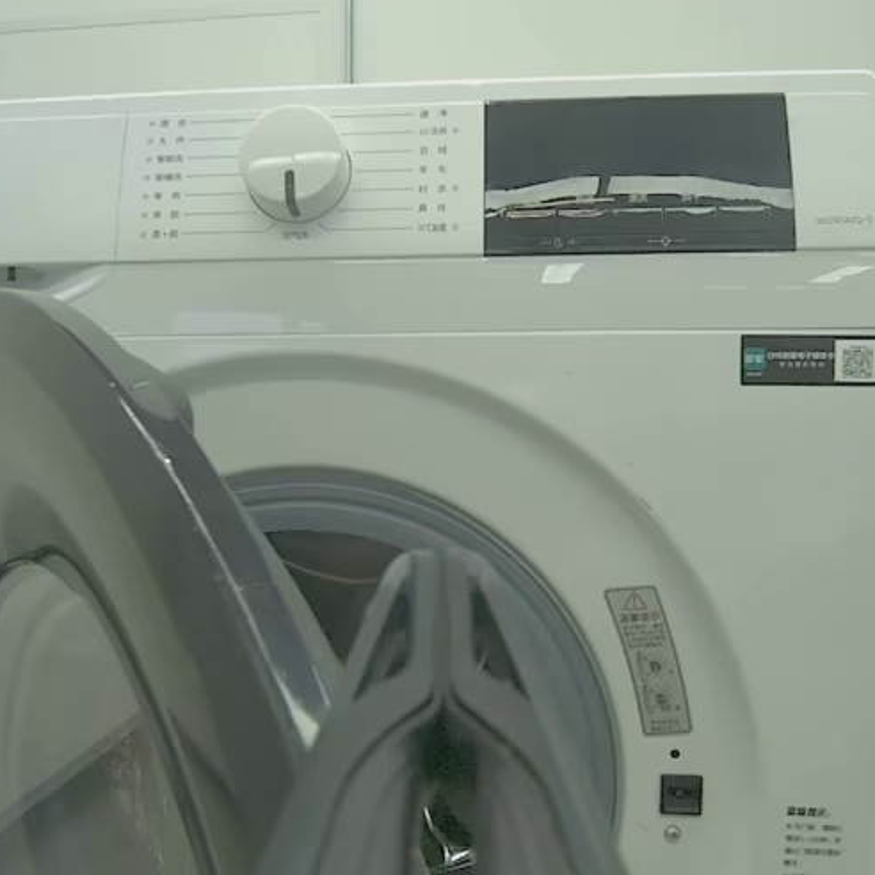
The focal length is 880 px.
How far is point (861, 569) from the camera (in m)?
0.410
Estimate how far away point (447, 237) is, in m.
0.422
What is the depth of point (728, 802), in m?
0.431
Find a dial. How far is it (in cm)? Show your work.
Pixel: (296, 166)
Endpoints: (274, 108), (314, 217)
Size in pixels = √((314 − 274)² + (217 − 108)²) = 116 px
True size ≈ 5.8 cm
Depth = focal length × true size ÷ size in pixels = 880 × 5.8 ÷ 116 = 44.0 cm
